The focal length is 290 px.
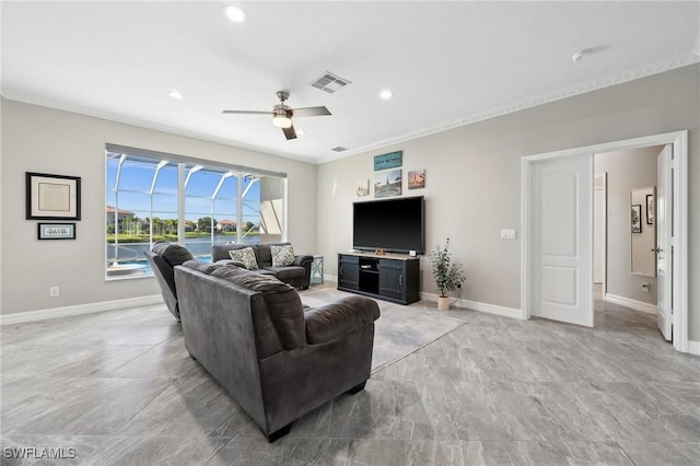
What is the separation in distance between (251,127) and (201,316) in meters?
3.57

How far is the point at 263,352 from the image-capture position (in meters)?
1.50

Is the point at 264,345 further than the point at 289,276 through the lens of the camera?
No

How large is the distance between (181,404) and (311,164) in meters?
5.72

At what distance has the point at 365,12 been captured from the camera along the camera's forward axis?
2199 mm

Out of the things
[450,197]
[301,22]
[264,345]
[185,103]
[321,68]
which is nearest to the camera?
[264,345]

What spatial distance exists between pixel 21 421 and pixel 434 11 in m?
3.91

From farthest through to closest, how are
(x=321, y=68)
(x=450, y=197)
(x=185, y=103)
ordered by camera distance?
(x=450, y=197) > (x=185, y=103) > (x=321, y=68)

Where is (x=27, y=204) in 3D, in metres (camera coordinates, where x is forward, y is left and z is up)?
(3.64, 4.10, 0.37)

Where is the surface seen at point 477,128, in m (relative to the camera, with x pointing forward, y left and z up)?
(4.25, -1.89, 1.55)

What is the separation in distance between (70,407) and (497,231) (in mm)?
4647

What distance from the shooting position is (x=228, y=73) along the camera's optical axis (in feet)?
10.1

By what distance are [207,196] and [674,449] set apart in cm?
629

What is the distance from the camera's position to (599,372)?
2.39 metres

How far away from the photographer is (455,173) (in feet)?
14.8

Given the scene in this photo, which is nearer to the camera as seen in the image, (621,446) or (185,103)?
(621,446)

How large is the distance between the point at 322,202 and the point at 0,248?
5033mm

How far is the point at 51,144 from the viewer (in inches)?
150

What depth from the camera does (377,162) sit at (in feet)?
18.2

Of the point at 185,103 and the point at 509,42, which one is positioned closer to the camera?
the point at 509,42

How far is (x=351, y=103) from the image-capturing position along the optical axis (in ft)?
12.6

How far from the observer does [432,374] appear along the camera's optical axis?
237 cm

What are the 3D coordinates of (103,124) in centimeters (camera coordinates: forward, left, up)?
(418, 360, 159)
